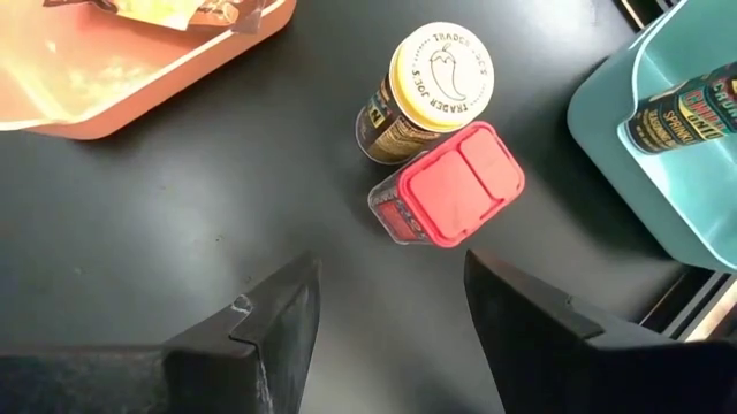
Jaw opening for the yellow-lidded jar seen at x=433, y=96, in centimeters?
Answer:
4cm
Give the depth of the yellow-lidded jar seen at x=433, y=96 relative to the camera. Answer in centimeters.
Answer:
17cm
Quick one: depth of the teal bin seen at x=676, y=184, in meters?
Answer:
0.32m
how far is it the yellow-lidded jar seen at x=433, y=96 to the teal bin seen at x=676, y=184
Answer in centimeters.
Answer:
29cm
